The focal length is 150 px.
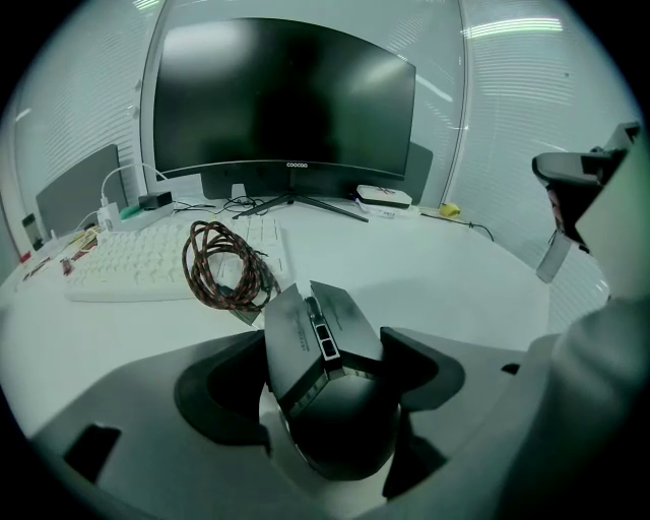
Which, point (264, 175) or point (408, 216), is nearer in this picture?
point (264, 175)

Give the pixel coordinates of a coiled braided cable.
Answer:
[219,267]

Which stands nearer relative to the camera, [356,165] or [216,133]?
[216,133]

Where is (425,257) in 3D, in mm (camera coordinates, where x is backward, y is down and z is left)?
(-252, 0, -184)

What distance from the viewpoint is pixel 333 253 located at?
0.743 ft

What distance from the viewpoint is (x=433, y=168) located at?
56.5cm

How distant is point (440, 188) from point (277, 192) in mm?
776

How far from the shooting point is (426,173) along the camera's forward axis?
0.517 m

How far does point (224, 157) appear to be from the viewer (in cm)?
24.0

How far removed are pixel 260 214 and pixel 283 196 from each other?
8.7 cm

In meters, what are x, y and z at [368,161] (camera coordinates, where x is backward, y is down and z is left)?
(-0.340, -0.240, -0.109)

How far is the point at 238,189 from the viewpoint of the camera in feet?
1.244

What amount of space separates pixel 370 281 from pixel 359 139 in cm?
33.1

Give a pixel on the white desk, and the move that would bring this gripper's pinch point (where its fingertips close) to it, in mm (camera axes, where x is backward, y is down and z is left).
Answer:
(446, 273), offset (-105, -27, -194)

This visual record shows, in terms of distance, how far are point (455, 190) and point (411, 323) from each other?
87.5 centimetres

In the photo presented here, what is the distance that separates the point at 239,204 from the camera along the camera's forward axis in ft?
1.204

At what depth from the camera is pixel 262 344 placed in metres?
0.091

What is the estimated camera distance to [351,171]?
34.2cm

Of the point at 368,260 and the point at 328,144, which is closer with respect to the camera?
the point at 368,260
